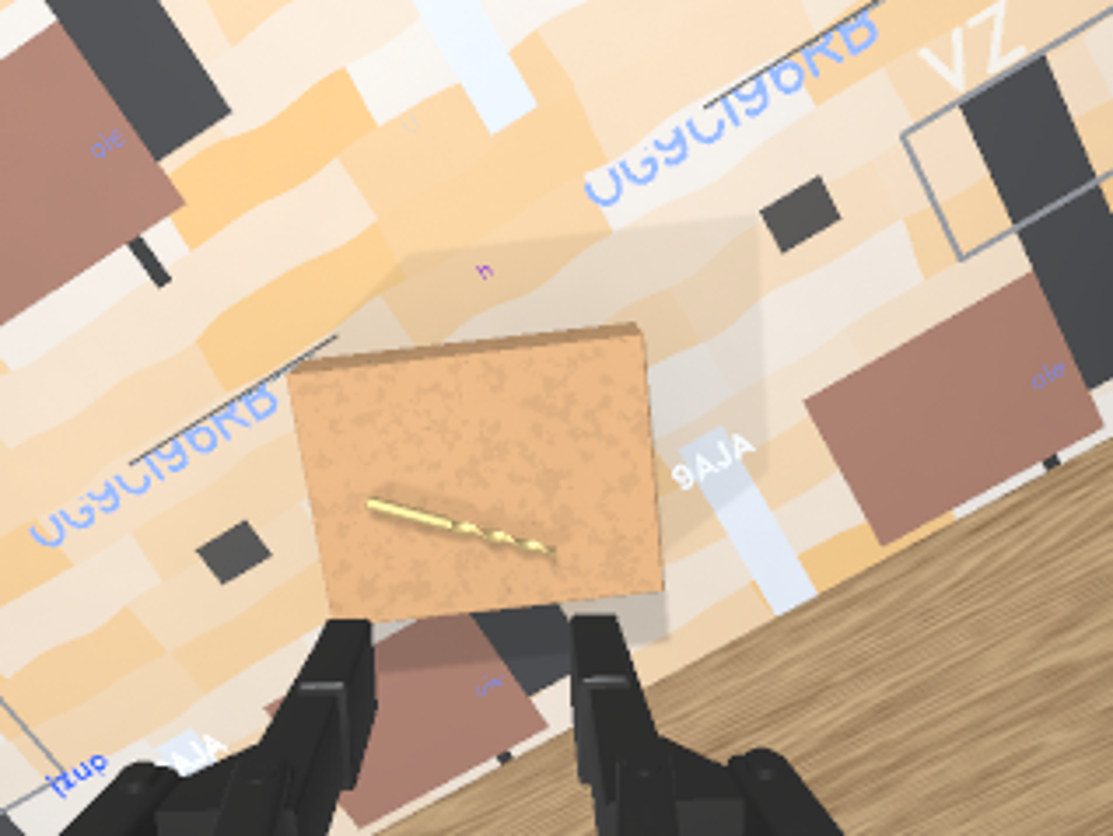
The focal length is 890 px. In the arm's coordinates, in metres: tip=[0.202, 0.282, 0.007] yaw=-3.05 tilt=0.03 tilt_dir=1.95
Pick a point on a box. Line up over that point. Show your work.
Box: at (481, 463)
Going straight down, the gripper lands at: (488, 481)
Gap right in the picture ≈ -0.002 m
Gap up in the picture ≈ 0.005 m
Picture right, in the arm's axes = (cos(yaw), sin(yaw)) = (cos(-3.05), sin(-3.05)) = (-0.996, -0.091)
Picture up, in the arm's axes = (-sin(yaw), cos(yaw)) = (0.091, -0.996)
Move = gap right * picture right + gap up * picture up = -0.002 * (-0.996, -0.091) + 0.005 * (0.091, -0.996) = (0.002, -0.005) m
New position = tip + move = (0.202, 0.282) + (0.002, -0.005) = (0.204, 0.277) m
Distance to move = sqrt(0.002^2 + (-0.005)^2) = 0.005 m
Lined up already (within 0.02 m)? 0.005 < 0.02, so yes
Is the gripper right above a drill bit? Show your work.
Drill bit: at (453, 526)
Going straight down, the gripper lands at: (488, 481)
Gap right in the picture ≈ -0.010 m
Gap up in the picture ≈ -0.012 m
Picture right, in the arm's axes = (cos(yaw), sin(yaw)) = (cos(-3.05), sin(-3.05)) = (-0.996, -0.091)
Picture up, in the arm's axes = (-sin(yaw), cos(yaw)) = (0.091, -0.996)
Move = gap right * picture right + gap up * picture up = -0.010 * (-0.996, -0.091) + (-0.012) * (0.091, -0.996) = (0.009, 0.013) m
New position = tip + move = (0.202, 0.282) + (0.009, 0.013) = (0.211, 0.295) m
Distance to move = sqrt(0.009^2 + 0.013^2) = 0.016 m
Lined up (within 0.02 m)? 0.016 < 0.02, so yes
